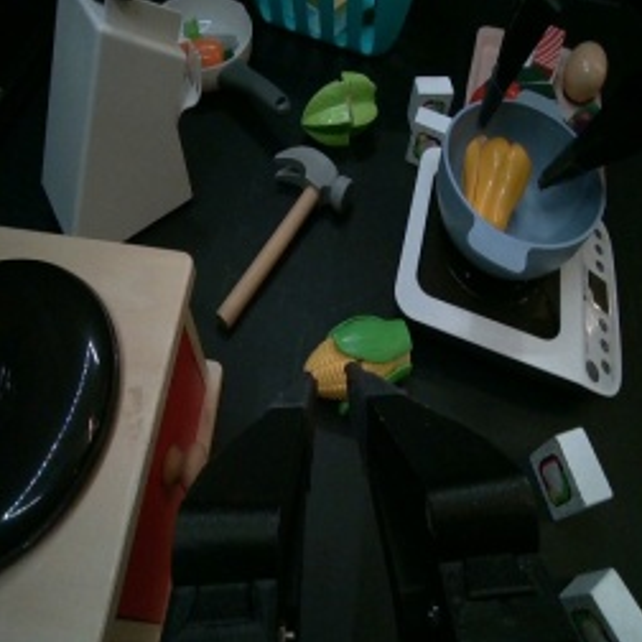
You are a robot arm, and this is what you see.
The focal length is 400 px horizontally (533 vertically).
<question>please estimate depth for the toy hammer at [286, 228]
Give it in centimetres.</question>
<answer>It's roughly 32.0 cm from the lens.</answer>
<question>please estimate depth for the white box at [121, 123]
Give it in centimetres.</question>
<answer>It's roughly 27.2 cm from the lens.</answer>
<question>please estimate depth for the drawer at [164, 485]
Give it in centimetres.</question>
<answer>It's roughly 19.9 cm from the lens.</answer>
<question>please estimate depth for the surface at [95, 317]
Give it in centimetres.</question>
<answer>It's roughly 17.4 cm from the lens.</answer>
